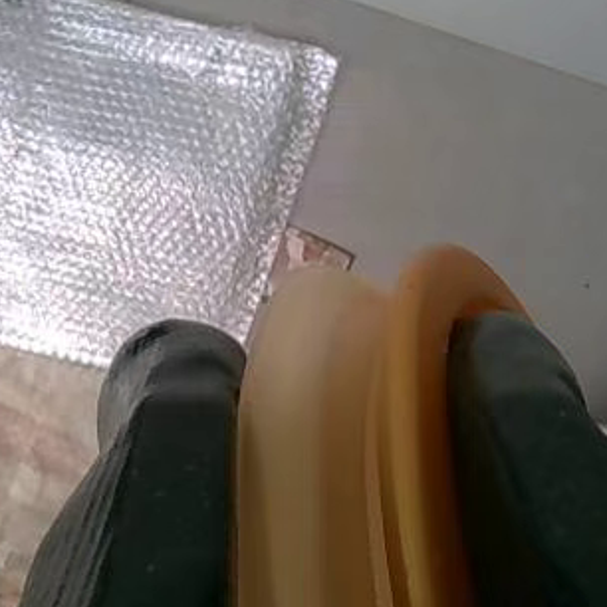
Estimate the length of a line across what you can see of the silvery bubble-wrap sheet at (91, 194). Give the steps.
Real span ≈ 28.1 cm
Endpoints: (54, 354), (135, 8)
Apparent span = √((135 - 54)² + (354 - 8)²) = 355 px
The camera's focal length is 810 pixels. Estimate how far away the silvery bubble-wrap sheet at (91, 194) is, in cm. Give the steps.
Depth = focal length · real span / apparent span = 810 · 28.1 / 355 = 64.1 cm
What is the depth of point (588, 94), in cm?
60.0
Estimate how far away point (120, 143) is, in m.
0.627
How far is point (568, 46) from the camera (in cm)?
54.3
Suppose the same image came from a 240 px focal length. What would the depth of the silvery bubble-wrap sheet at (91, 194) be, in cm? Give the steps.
Depth = focal length · real span / apparent span = 240 · 28.1 / 355 = 19.0 cm
